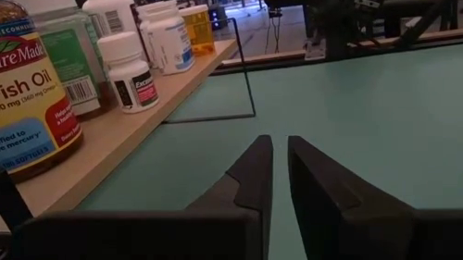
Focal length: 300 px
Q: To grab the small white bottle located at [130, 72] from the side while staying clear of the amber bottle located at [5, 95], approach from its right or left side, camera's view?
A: Right.
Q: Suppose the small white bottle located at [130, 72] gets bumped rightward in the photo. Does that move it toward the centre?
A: Yes.
